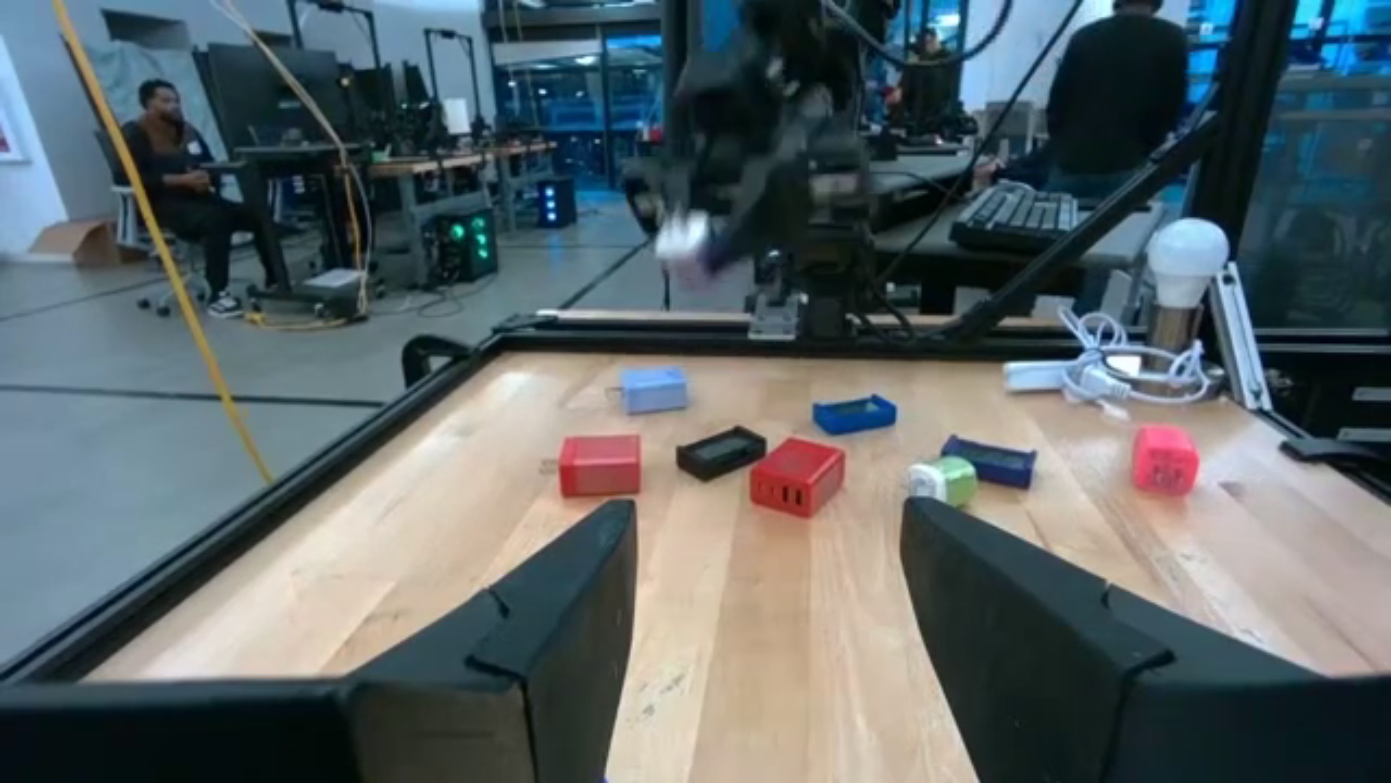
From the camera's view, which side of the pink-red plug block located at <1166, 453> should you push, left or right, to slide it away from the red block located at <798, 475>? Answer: left
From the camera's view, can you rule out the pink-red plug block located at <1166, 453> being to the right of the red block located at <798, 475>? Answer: no
